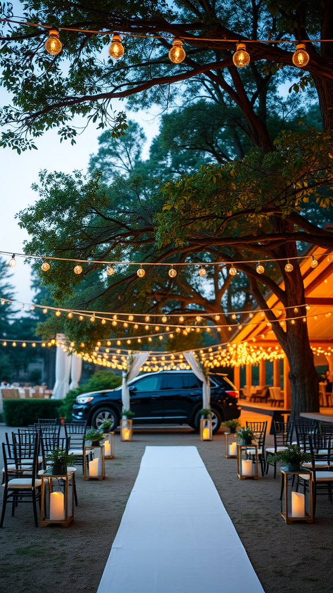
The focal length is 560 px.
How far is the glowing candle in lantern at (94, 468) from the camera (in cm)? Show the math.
Edges: (94, 458), (94, 477)
Physical size ~ 30.9 cm
Apparent size = 477 - 458 = 19 px
Distance = focal length * physical size / apparent size = 560 * 30.9 / 19 = 910.7 cm
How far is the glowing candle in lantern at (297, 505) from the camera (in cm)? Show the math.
Edges: (297, 492), (298, 517)
Physical size ~ 29.7 cm
Apparent size = sqrt((298 - 297)**2 + (517 - 492)**2) = 25 px
Distance = focal length * physical size / apparent size = 560 * 29.7 / 25 = 665.3 cm
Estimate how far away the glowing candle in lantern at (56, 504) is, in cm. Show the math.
Edges: (56, 491), (56, 520)
Physical size ~ 33.2 cm
Apparent size = 520 - 491 = 29 px
Distance = focal length * physical size / apparent size = 560 * 33.2 / 29 = 641.1 cm
